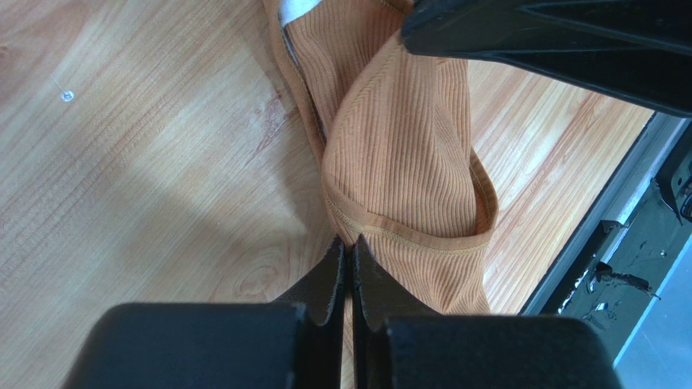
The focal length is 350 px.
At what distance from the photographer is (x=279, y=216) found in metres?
0.138

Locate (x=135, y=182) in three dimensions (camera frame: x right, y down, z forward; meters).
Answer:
(-0.069, -0.005, 0.112)

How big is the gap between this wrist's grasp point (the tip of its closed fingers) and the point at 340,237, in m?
0.011

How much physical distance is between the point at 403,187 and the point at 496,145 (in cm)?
7.2

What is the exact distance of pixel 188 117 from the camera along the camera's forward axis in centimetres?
11.5

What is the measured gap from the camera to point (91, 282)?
4.42 inches

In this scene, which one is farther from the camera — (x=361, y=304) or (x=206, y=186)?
(x=206, y=186)

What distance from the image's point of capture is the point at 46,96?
97 millimetres

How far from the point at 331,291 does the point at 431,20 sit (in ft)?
0.245

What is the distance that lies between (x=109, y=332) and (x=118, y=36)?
102mm

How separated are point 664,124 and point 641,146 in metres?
0.030

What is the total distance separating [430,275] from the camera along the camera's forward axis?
164 millimetres

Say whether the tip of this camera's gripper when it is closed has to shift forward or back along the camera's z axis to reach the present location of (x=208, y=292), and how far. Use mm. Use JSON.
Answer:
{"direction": "back", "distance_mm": 18}

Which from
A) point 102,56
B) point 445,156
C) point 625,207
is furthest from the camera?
point 625,207

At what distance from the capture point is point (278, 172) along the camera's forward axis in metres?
0.133

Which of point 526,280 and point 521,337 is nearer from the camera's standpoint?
point 521,337

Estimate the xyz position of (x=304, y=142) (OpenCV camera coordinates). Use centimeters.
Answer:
(-1.8, -2.1, 13.5)

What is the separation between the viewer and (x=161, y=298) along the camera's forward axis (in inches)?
4.86

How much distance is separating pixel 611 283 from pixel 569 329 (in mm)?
308

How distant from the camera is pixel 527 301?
23.6 cm

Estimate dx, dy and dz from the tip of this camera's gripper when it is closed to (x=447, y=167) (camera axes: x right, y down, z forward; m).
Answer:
(0.042, -0.032, 0.000)

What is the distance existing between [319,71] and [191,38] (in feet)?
0.140

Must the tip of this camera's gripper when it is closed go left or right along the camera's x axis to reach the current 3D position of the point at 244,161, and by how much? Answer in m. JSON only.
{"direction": "left", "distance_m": 0.038}

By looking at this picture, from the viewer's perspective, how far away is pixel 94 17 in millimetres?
98

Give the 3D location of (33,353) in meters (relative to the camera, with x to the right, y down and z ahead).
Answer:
(-0.099, 0.049, 0.109)

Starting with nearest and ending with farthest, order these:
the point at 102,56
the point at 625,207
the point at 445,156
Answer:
the point at 102,56, the point at 445,156, the point at 625,207

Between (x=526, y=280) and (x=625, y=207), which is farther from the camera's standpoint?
(x=625, y=207)
